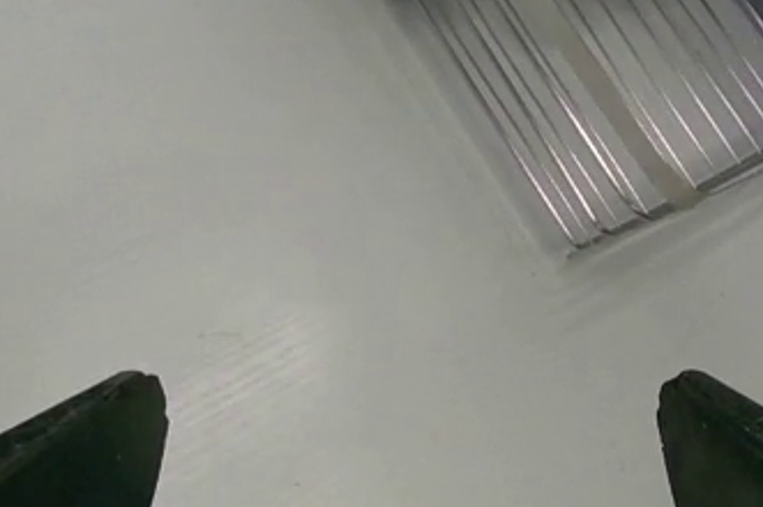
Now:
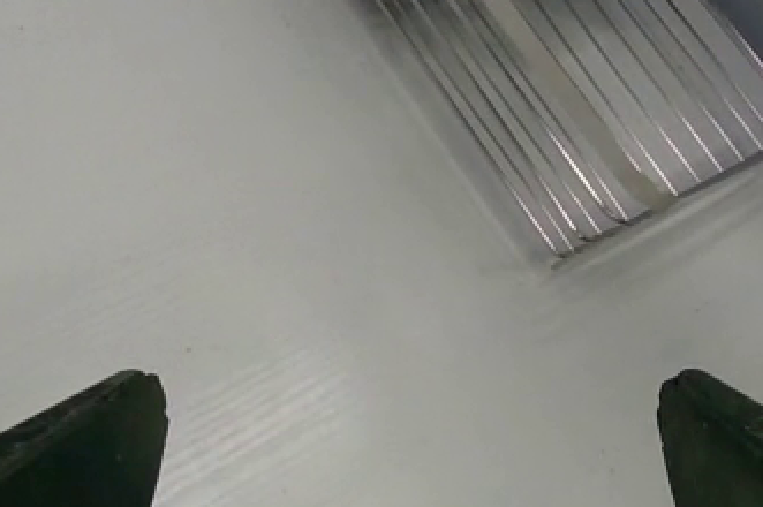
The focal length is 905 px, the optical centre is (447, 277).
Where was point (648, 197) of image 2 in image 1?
[669, 188]
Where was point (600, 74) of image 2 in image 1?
[619, 58]
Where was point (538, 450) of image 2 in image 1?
[550, 445]
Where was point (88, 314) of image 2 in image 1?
[98, 295]
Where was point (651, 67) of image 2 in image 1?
[670, 52]
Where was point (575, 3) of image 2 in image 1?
out of view
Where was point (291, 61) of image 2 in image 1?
[309, 34]
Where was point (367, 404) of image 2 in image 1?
[380, 395]
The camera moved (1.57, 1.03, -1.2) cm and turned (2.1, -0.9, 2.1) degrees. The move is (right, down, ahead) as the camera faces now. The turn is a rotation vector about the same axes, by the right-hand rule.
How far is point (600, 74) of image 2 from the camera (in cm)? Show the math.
Same point in image 1: (619, 58)
Lens distortion: small
Without the rotation = (619, 58) rotated by (-2.1, 0.9, -2.1) degrees = (625, 86)
Shift in x = 625 - 600 = 25 px
Pixels from centre = 625 - 447 = 178 px
Depth = (focal length * move right - pixels from centre * move ahead) / shift = (905 * 1.57 - 178 * (-1.2)) / 25 = (1420.85 - (-213.6)) / 25 = 1634.45 / 25 = 65.4 cm
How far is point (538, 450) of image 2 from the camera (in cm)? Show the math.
Same point in image 1: (550, 445)
Lens distortion: small
Without the rotation = (550, 445) rotated by (-2.1, 0.9, -2.1) degrees = (572, 476)
Shift in x = 572 - 538 = 34 px
Pixels from centre = 572 - 447 = 125 px
Depth = (focal length * move right - pixels from centre * move ahead) / shift = (905 * 1.57 - 125 * (-1.2)) / 34 = (1420.85 - (-150)) / 34 = 1570.85 / 34 = 46.2 cm
